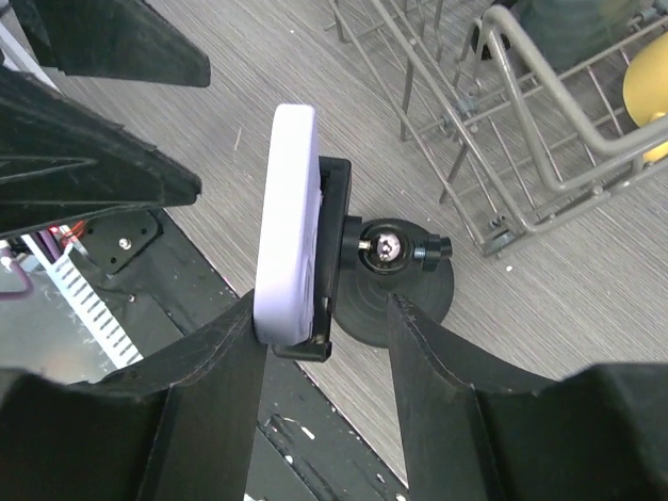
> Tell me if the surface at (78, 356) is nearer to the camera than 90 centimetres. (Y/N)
Y
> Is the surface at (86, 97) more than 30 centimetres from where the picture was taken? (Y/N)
Y
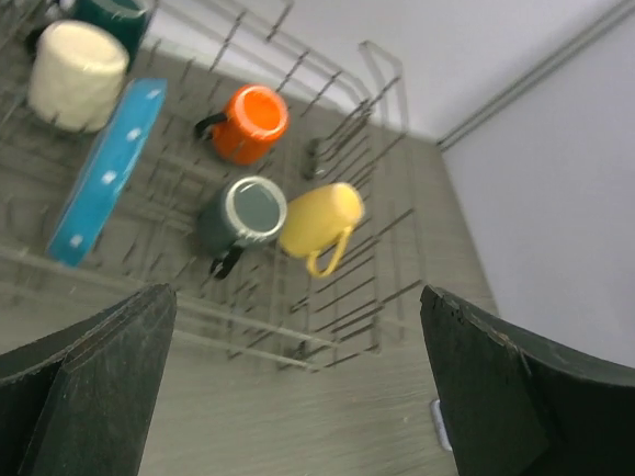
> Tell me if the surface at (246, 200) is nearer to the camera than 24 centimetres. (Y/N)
N
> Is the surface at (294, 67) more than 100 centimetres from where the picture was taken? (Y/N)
N
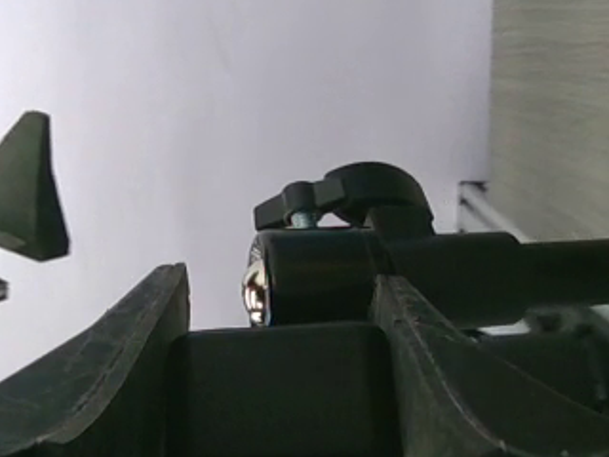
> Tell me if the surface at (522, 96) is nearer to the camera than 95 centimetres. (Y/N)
Y
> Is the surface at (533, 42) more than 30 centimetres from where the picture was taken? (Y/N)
Y
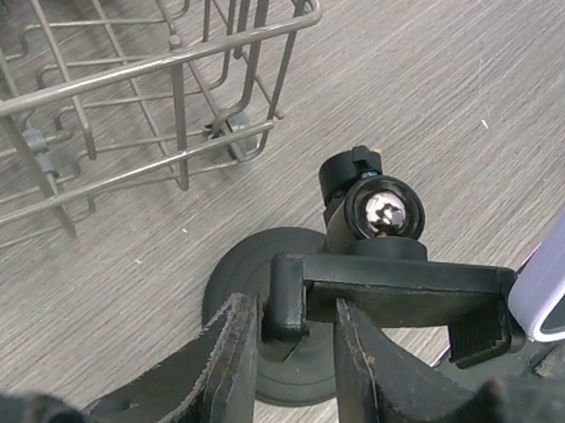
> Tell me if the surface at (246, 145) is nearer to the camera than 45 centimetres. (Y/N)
Y
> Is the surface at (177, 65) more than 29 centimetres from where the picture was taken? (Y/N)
N
